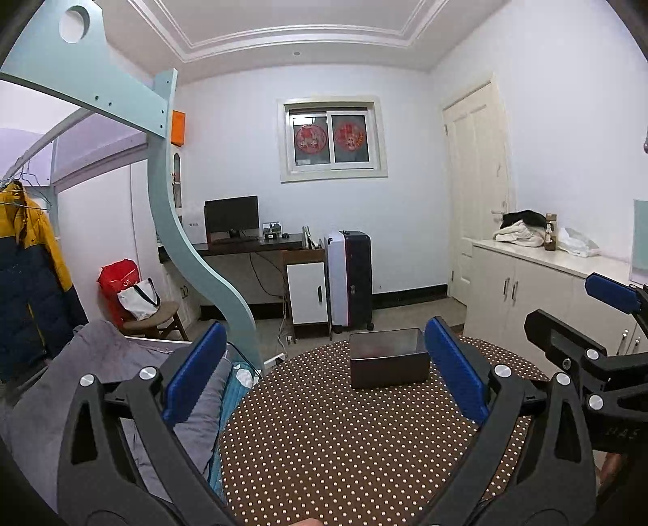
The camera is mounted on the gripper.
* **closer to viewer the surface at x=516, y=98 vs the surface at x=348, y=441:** surface at x=348, y=441
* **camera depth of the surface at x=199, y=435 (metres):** 0.44
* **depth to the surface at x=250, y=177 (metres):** 2.19
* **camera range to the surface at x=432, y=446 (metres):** 0.23
